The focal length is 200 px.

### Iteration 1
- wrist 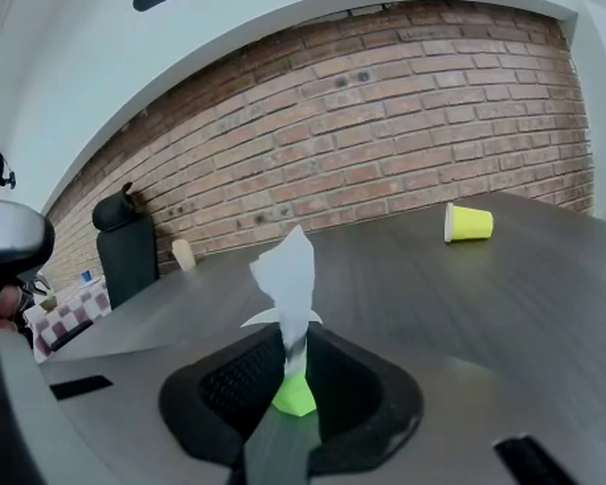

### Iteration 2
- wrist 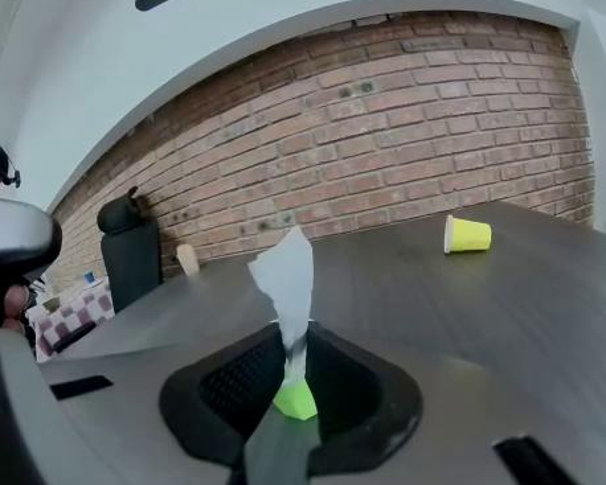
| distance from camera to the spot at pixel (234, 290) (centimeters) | 42.8 |
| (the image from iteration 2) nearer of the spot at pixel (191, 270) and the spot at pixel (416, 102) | spot at pixel (416, 102) |
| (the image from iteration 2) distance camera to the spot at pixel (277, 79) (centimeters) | 49.1 |
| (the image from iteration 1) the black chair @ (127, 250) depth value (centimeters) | 63.6 |
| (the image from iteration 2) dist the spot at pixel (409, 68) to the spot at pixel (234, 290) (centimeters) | 76.7 |
